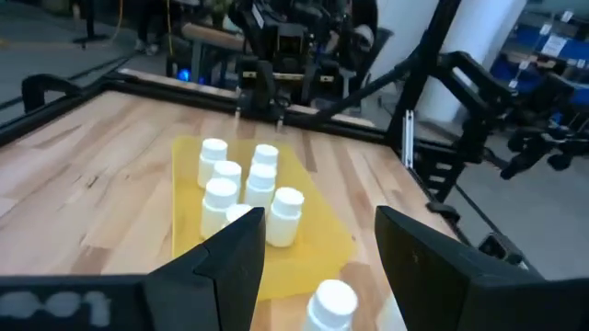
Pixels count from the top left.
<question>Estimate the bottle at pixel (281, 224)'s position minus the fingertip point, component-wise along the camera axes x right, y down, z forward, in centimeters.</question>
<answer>(-2.9, 5.0, 25.8)</answer>
